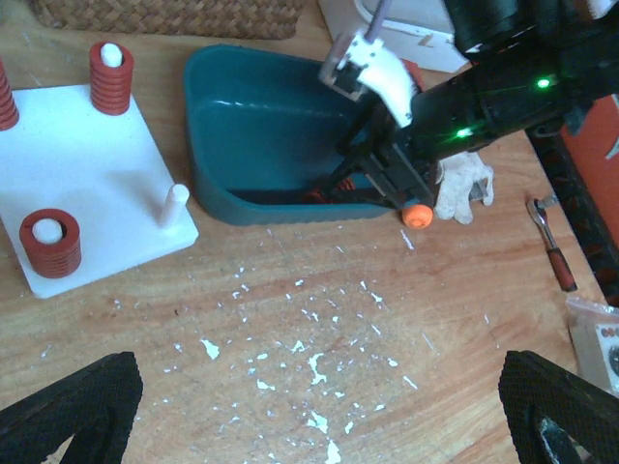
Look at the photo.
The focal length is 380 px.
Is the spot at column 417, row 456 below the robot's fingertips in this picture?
Yep.

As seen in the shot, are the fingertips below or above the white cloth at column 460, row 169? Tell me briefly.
In the shot, the fingertips are below the white cloth at column 460, row 169.

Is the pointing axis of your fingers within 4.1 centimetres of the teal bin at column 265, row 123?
nope

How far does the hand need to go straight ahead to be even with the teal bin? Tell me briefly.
Roughly 34.5 centimetres ahead of the tips.

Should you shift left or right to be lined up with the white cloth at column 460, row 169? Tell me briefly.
Right!

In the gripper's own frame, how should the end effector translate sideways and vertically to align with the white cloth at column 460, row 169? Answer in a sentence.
Go 18.1 centimetres right and 6.0 centimetres down.

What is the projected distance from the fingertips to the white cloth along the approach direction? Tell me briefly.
Roughly 40.4 centimetres ahead of the tips.

